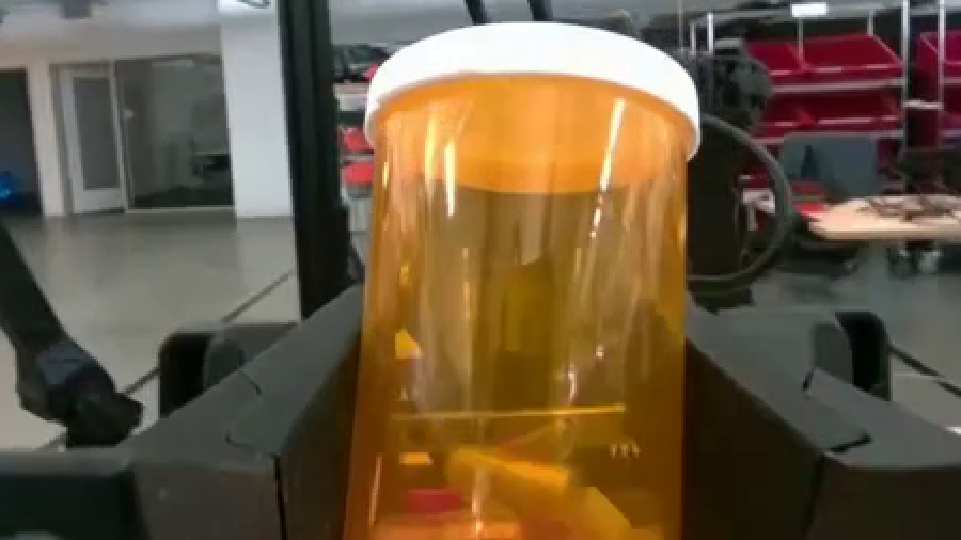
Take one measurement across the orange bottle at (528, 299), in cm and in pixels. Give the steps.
Actual size ≈ 3.9 cm
Opposite edges: (366, 293), (686, 306)
Size in pixels = √((686 - 366)² + (306 - 293)²) = 320 px
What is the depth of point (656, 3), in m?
4.60
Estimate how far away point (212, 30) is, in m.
4.97
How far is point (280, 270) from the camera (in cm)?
429.1
